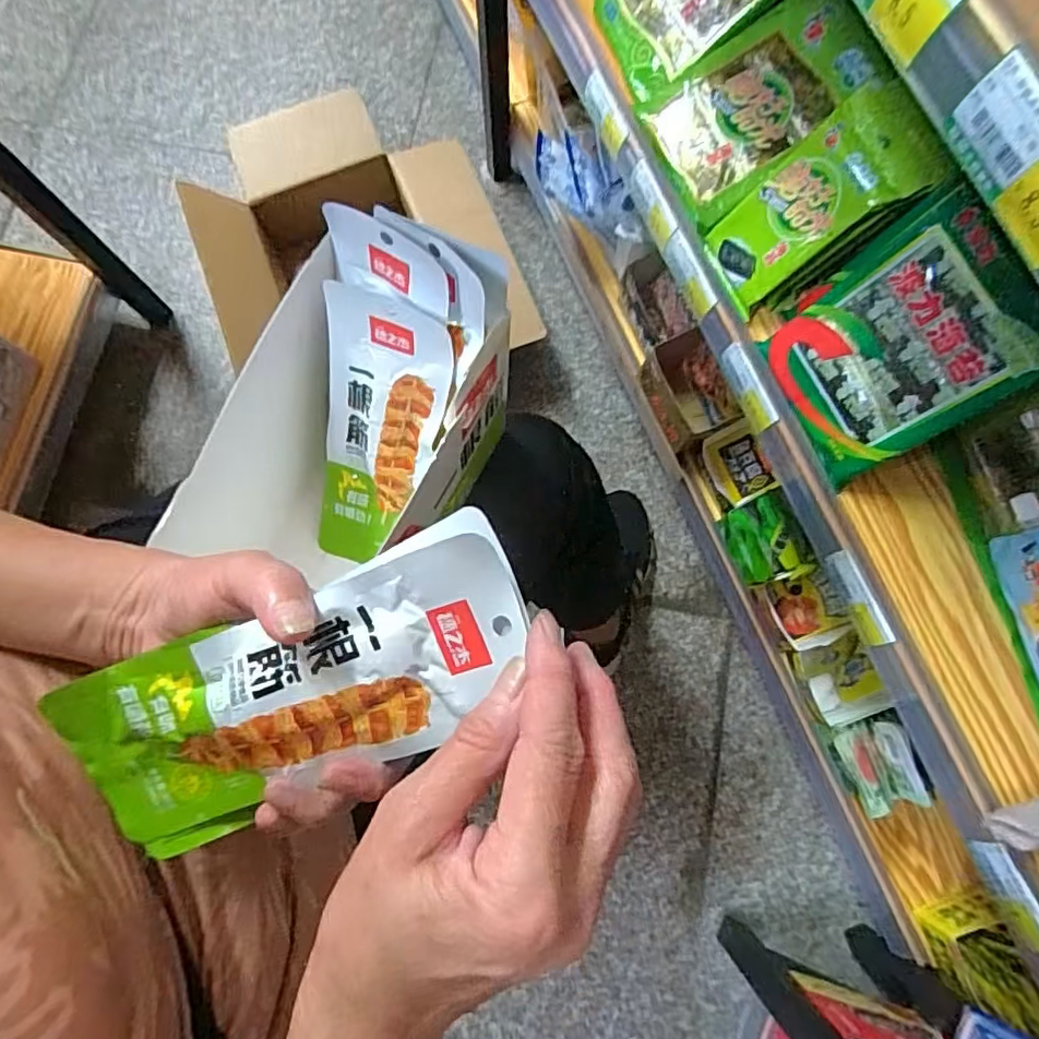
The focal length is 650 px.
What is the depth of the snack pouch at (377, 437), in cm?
39.6
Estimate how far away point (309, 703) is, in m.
0.24
